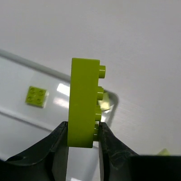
the green brick at (84, 102) measured width (inches) = 0.7
max dimension of the green brick at (84, 102) (inches) = 2.5
depth reading for the green brick at (84, 102) (inches) = 4.8
